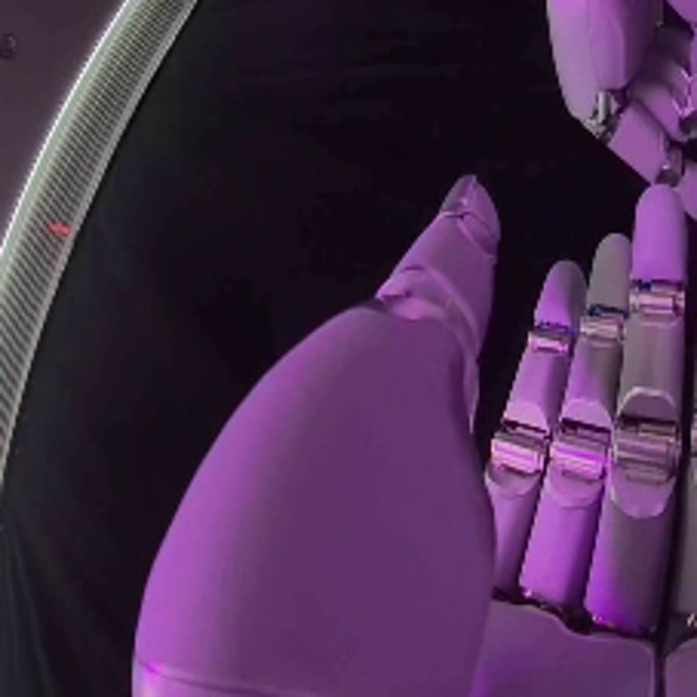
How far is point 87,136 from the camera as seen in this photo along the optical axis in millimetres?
1307

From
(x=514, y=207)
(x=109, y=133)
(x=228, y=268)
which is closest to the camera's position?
(x=514, y=207)

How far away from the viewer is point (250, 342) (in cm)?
83.3

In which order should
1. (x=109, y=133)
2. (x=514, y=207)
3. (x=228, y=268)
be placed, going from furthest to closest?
(x=109, y=133) > (x=228, y=268) > (x=514, y=207)

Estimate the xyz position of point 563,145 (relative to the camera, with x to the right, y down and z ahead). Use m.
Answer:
(0.360, -0.287, 0.622)

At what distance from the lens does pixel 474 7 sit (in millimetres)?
798

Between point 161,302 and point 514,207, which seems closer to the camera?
point 514,207

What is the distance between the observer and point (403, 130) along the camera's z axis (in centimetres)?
79.5

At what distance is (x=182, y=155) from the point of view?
3.725 ft

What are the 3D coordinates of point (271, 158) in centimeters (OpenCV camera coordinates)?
(-19.0, -35.7, 95.3)

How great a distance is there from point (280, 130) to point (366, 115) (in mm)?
234

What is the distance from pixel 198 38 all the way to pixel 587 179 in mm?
1322

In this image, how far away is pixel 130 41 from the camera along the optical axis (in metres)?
1.33

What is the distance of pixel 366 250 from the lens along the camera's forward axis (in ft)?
2.50

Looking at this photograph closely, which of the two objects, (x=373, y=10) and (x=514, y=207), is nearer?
(x=514, y=207)

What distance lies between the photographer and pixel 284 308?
32.21 inches

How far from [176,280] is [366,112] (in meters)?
0.55

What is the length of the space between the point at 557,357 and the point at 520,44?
83.9 cm

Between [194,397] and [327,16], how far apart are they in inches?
33.80

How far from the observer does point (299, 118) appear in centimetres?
94.8

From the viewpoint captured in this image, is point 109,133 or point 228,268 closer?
point 228,268

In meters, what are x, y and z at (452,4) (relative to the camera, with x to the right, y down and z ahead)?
(0.216, -0.648, 0.828)

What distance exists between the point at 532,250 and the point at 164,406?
0.78 m
